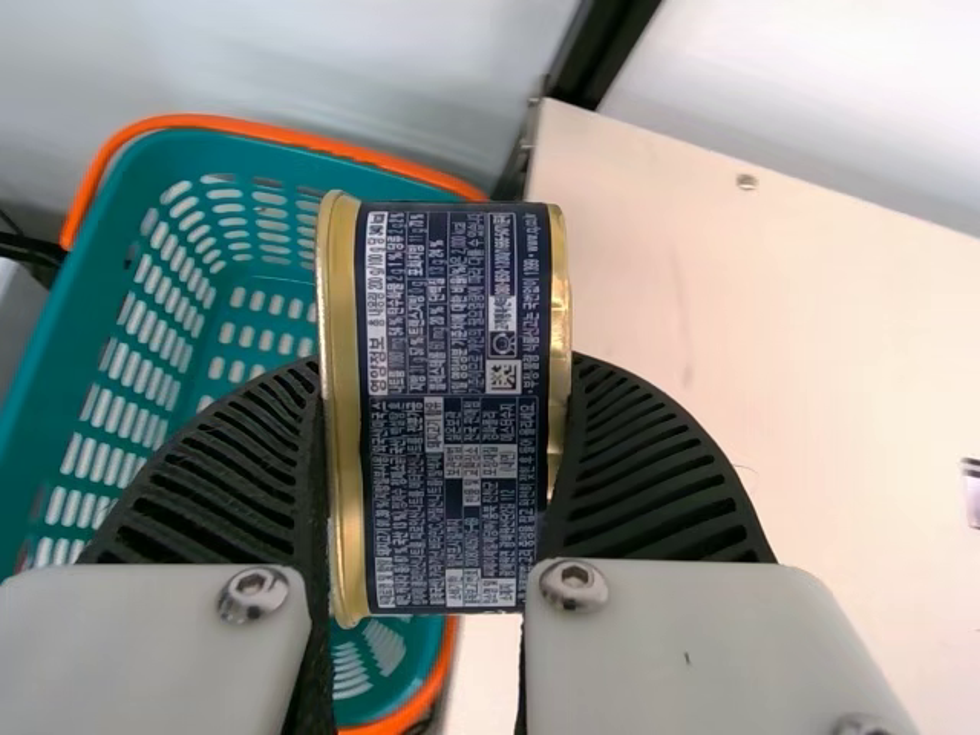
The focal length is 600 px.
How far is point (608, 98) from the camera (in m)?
0.50
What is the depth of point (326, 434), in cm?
11.4
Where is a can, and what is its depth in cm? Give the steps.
Location: (460, 408)
Endpoints: (439, 205), (458, 612)
Span in the image = √((458 - 439)² + (612 - 205)²) = 407 px
True span ≈ 8.2 cm
Depth = focal length · true span / span in the image = 600 · 8.2 / 407 = 12.1 cm
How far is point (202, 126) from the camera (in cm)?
43.0
